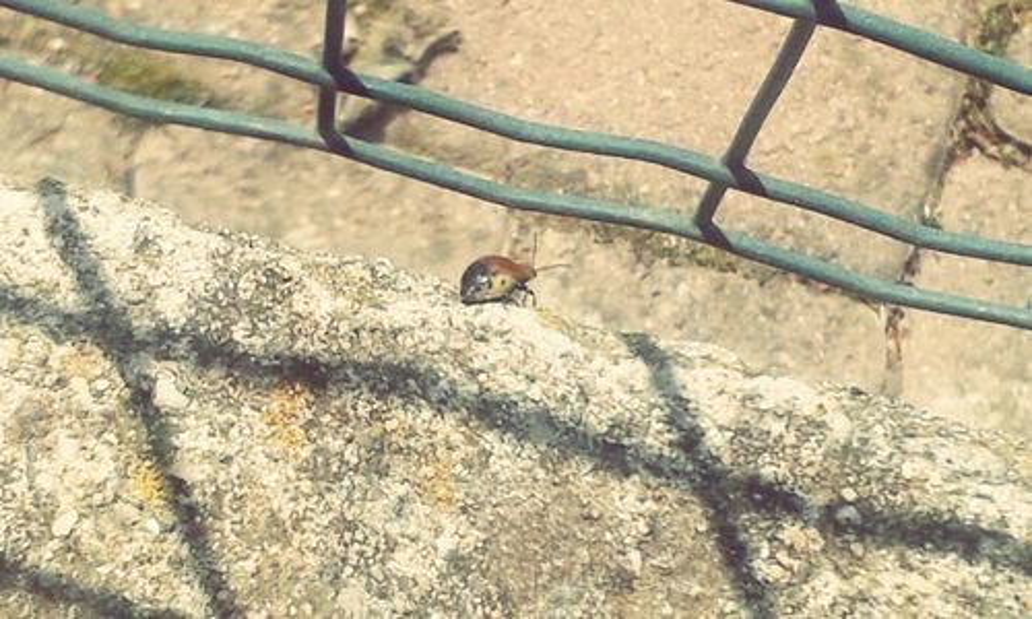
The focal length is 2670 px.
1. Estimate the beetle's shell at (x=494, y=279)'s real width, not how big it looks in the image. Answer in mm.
Roughly 6 mm.
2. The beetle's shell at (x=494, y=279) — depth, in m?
Approximately 0.38 m.
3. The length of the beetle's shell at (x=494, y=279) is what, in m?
About 0.01 m.
